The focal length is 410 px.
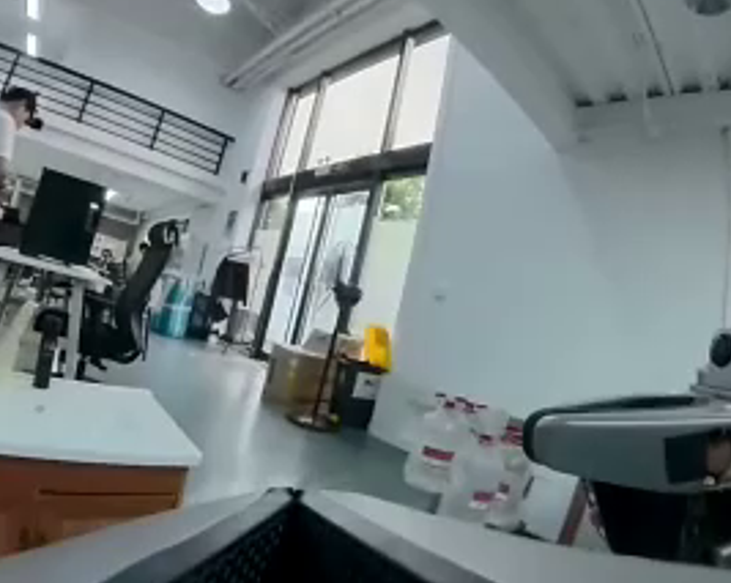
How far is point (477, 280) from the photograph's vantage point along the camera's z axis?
10.214 ft

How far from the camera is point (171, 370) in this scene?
335.6 centimetres

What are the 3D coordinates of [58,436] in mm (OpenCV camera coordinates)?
(-532, 263, 578)

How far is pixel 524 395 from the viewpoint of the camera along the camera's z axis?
8.746 ft

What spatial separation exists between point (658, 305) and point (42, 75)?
7.682 m

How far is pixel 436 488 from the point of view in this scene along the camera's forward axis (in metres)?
2.144

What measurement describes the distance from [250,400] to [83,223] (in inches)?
77.47

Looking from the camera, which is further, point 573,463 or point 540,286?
point 540,286

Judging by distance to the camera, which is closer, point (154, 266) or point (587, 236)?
point (154, 266)

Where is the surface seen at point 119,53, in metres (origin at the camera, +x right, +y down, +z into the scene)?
(-3.815, -3.924, 5.318)

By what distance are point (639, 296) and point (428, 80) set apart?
3.403m

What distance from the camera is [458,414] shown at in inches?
91.64

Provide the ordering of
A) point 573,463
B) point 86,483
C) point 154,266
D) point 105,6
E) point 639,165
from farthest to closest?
point 105,6
point 639,165
point 154,266
point 86,483
point 573,463

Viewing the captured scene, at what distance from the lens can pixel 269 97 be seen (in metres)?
6.380

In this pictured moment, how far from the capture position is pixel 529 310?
2.787 m

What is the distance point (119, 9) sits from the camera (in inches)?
191.98

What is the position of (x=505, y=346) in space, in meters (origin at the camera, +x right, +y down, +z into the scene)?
(0.969, 0.373, 2.842)

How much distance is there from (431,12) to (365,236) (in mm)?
2875

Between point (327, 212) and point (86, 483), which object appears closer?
point (86, 483)

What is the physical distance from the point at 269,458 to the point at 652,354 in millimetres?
2252

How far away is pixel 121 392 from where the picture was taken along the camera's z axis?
3.042 ft

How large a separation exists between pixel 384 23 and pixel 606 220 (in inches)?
156.65

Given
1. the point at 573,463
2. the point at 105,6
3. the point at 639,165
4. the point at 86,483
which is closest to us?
the point at 573,463
